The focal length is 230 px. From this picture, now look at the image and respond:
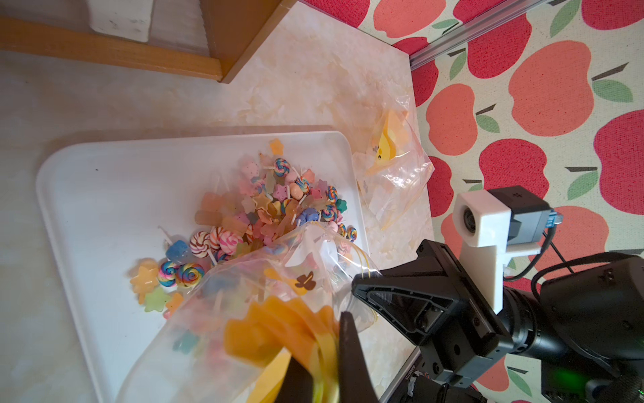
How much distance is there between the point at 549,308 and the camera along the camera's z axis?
18.9cm

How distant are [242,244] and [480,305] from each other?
230 mm

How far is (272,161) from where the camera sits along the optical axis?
31.3 centimetres

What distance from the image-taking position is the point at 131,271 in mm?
208

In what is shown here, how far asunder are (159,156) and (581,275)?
0.39 metres

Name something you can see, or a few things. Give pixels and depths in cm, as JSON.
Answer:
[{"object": "tray", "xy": [104, 195], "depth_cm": 20.1}]

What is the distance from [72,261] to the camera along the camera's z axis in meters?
0.18

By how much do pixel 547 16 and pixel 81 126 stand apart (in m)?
0.83

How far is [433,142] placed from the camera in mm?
703

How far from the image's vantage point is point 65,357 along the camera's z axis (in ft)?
0.59

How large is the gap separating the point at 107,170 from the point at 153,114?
67 millimetres

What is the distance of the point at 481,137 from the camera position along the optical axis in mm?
611

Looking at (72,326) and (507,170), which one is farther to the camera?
(507,170)

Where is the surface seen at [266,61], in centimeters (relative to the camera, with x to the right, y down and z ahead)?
(-7.5, -18.5, 32.6)

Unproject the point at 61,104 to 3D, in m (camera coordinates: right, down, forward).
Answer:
(-0.216, -0.073, 0.189)

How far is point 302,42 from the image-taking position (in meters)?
0.37

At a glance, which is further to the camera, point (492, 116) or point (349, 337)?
point (492, 116)

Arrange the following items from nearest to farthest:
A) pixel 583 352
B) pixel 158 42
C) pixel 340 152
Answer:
pixel 583 352
pixel 158 42
pixel 340 152
